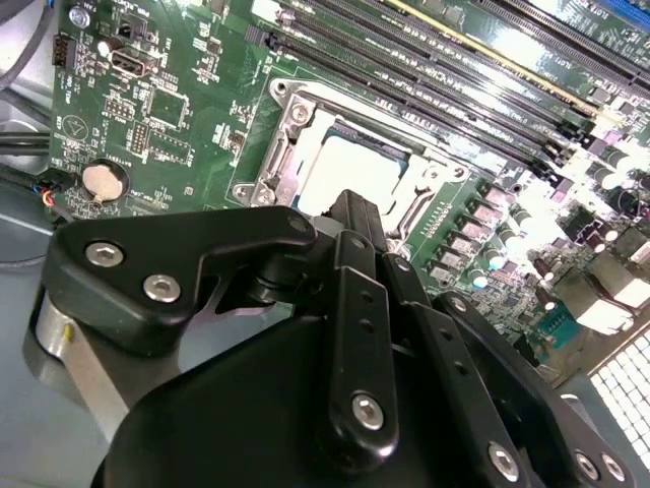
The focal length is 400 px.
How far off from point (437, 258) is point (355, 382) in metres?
0.166

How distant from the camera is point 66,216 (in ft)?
0.670

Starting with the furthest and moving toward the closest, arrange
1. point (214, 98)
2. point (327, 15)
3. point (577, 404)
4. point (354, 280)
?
point (577, 404) > point (214, 98) > point (327, 15) > point (354, 280)

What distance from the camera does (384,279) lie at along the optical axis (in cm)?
12.0

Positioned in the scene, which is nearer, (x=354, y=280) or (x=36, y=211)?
(x=354, y=280)

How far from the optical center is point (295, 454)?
61 millimetres

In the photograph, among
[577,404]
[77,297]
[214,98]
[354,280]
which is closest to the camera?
[77,297]

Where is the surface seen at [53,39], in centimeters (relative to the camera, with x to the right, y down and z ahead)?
(-11.5, -8.6, 17.0)

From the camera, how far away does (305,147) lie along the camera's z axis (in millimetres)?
189

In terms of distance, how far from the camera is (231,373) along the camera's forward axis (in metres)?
0.069

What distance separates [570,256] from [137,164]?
240 mm

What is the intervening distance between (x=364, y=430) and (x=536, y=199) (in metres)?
0.186

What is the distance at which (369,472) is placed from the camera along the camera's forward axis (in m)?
0.062

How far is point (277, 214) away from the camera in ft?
0.377

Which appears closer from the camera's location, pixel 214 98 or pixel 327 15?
pixel 327 15

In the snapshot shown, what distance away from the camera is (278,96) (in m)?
0.183

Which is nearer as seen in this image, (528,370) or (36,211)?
(528,370)

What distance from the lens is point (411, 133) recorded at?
0.621 feet

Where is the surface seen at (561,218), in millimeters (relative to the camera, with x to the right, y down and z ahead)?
(126, -12, 212)

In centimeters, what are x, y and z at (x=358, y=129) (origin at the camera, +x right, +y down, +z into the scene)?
(1.6, -5.1, 18.6)

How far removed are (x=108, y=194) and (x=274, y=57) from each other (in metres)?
0.112

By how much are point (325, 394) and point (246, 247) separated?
0.044 meters

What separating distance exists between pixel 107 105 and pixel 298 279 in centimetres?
14.4
